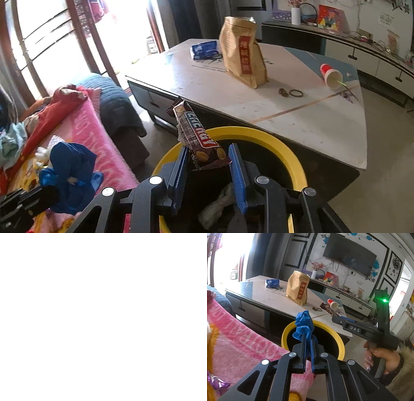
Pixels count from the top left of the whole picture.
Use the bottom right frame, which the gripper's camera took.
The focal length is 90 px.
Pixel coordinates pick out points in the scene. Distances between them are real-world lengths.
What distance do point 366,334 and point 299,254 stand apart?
7.763 feet

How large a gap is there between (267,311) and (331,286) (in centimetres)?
155.5

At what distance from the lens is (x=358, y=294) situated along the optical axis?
6.682 feet

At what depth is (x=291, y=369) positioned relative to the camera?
0.209 feet

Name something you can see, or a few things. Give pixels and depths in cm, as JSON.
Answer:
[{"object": "blue glove", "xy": [303, 324], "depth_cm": 12.5}]

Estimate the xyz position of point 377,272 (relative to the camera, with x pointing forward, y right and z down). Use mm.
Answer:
(1569, 1796, -1173)

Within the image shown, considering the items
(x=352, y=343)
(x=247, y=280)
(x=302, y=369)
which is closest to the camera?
(x=302, y=369)

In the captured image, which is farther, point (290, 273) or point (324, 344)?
point (290, 273)

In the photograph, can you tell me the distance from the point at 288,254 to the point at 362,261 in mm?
1864

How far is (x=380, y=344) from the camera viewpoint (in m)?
0.119

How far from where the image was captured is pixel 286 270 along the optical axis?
2069 mm

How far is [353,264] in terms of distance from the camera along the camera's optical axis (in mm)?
1646

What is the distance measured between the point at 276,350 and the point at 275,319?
44.0 cm

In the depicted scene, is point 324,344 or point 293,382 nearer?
point 293,382

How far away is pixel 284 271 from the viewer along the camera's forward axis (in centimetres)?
208.2

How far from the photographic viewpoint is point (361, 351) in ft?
3.895

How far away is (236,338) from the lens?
0.578 feet

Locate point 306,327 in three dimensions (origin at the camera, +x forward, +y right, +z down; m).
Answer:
(0.120, -0.005, 0.014)
